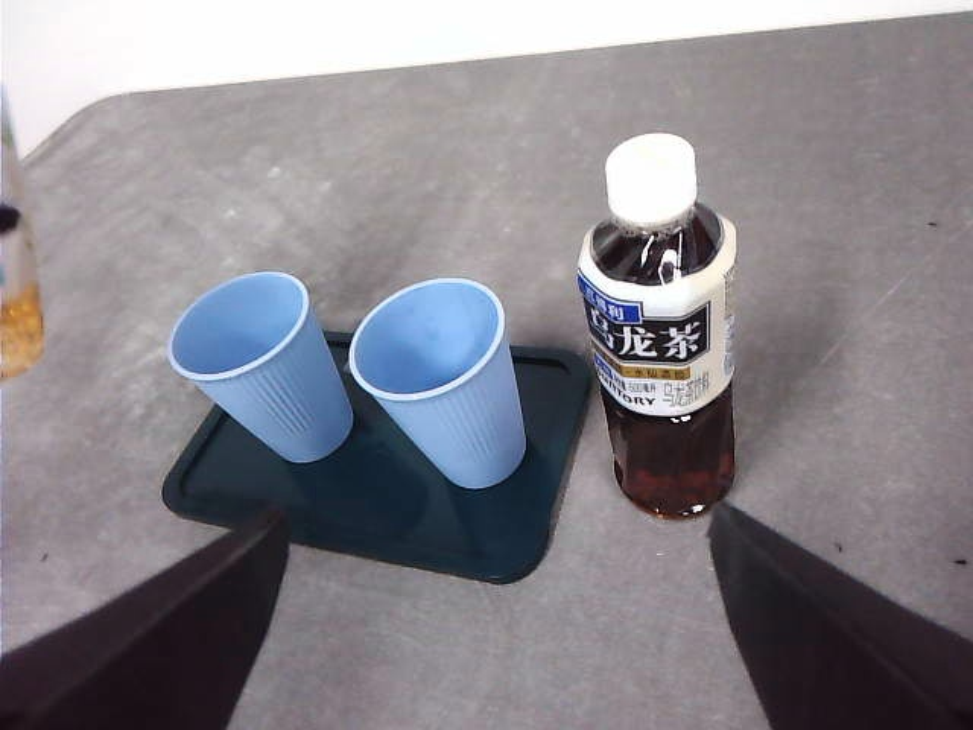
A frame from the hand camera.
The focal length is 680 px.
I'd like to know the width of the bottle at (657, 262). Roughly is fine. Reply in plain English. 56 mm wide.
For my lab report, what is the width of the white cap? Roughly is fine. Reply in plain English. 30 mm, roughly.
